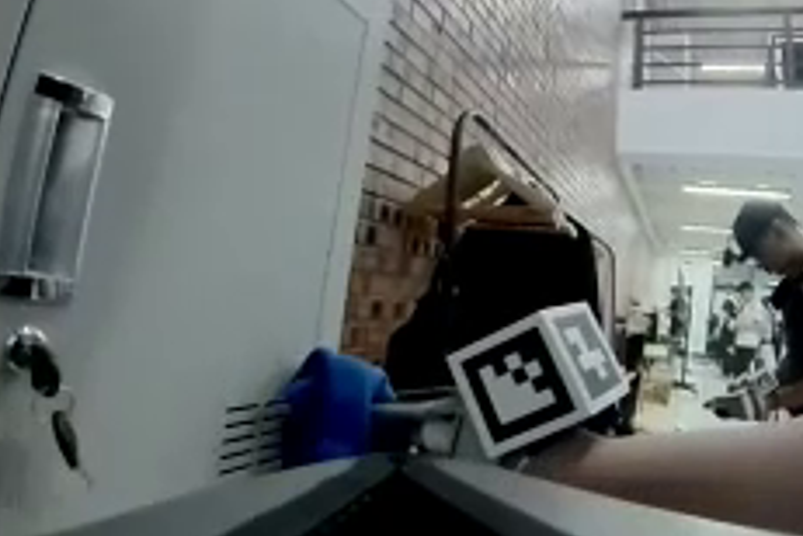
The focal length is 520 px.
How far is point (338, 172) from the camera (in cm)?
42.0
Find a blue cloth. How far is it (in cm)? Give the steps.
Position in the image: (335, 391)
Edges: (287, 408), (381, 403)
Apparent size = √((381 − 287)² + (408 − 403)²) = 94 px
True size ≈ 6.5 cm
Distance = focal length × true size / apparent size = 520 × 6.5 / 94 = 36.0 cm
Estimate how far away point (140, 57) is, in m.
0.26
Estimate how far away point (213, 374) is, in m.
0.32
